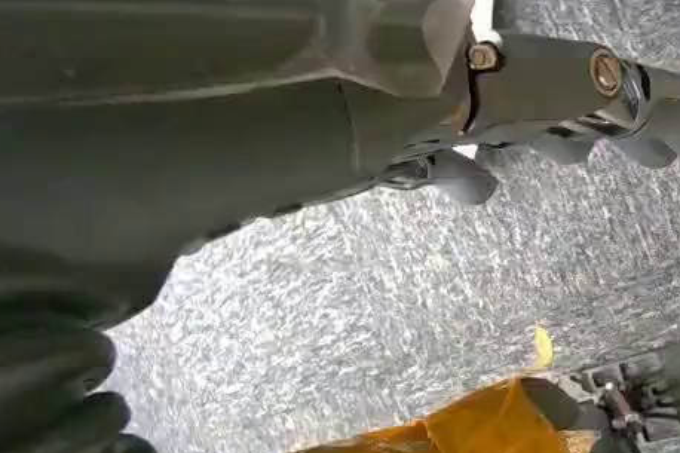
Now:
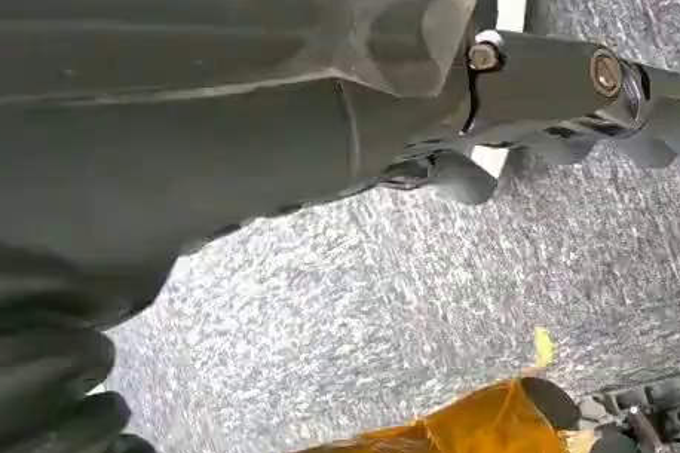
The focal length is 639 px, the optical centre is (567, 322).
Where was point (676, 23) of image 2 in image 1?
[639, 6]
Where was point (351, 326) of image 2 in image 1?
[332, 316]
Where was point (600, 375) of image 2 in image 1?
[577, 354]
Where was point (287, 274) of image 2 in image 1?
[267, 267]
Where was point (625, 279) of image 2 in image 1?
[599, 260]
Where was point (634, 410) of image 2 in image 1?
[609, 387]
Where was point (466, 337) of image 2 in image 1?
[446, 323]
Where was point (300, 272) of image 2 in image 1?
[280, 265]
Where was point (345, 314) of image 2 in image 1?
[326, 304]
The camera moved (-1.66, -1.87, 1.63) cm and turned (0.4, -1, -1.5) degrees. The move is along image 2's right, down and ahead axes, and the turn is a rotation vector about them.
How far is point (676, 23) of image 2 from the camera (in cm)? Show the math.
Same point in image 1: (639, 6)
Lens distortion: small
With the camera's turn undone = (639, 6) rotated by (-0.4, 1, 1.5) degrees = (658, 13)
Parallax in x = 658 - 676 = -18 px
Pixels from centre = 658 - 567 = 91 px
Depth = (focal length * move right - pixels from centre * move ahead) / parallax = (639 * (-1.66) - 91 * 1.63) / (-18) = (-1060.74 - 148.33) / (-18) = -1209.07 / (-18) = 67.2 cm
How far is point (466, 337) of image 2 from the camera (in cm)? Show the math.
Same point in image 1: (446, 323)
Lens distortion: small
With the camera's turn undone = (446, 323) rotated by (-0.4, 1, 1.5) degrees = (457, 324)
Parallax in y = 324 - 337 = -13 px
Pixels from centre = 324 - 322 = 2 px
Depth = (focal length * move down - pixels from centre * move ahead) / parallax = (639 * (-1.87) - 2 * 1.63) / (-13) = (-1194.93 - 3.26) / (-13) = -1198.19 / (-13) = 92.2 cm
